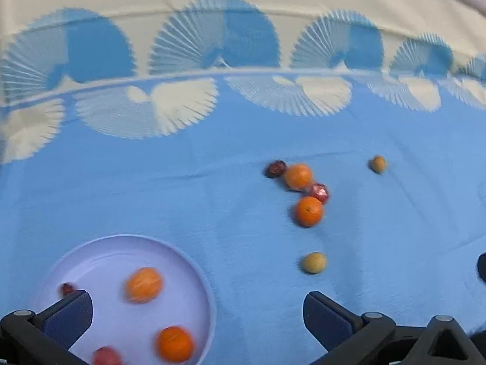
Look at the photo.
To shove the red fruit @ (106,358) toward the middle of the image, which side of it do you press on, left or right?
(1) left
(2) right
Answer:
1
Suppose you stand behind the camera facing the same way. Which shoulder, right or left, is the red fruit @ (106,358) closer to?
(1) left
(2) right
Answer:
1
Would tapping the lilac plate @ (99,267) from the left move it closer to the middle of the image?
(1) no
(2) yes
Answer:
2
